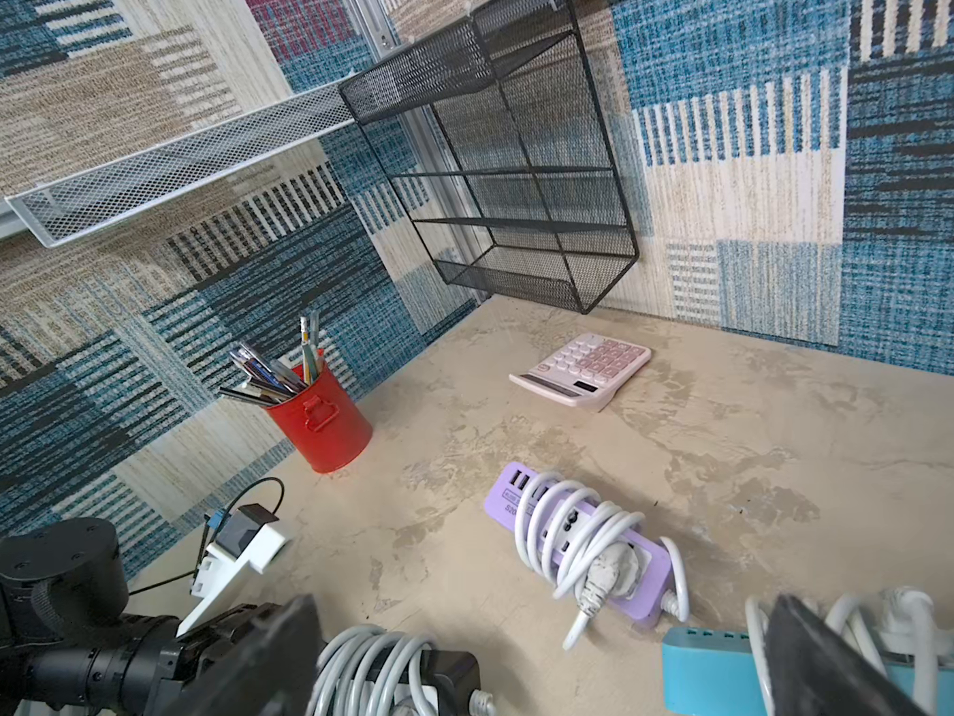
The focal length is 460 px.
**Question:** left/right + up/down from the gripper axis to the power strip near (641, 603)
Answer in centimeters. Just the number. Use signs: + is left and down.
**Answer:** [-6.4, 19.0]

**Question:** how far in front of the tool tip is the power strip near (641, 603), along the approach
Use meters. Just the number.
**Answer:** 0.153

